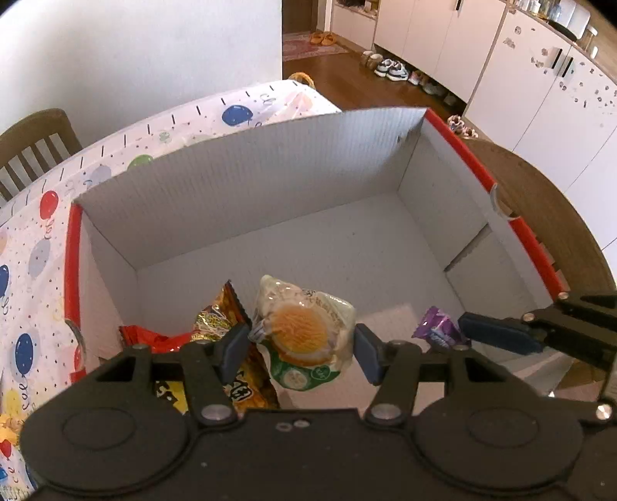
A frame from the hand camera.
1. Report the depth value at the yellow-and-red chip bag at 211,321.
0.165 m
2. Distance to pixel 434,210 exceeds distance to pixel 75,201 by how much?
0.090 m
3. Figure out whether pixel 317,225 or pixel 234,395 is nearer the camera.
pixel 234,395
4. How far back from the lens is the white cardboard box at 247,197?
0.215 m
5. Could you estimate how far pixel 268,38 is from the camera?
0.832 m
6. Using depth, how far is the yellow-and-red chip bag at 211,321 from pixel 268,38?
1.106 m
7. What's the camera depth reading for pixel 272,267?
0.239 m
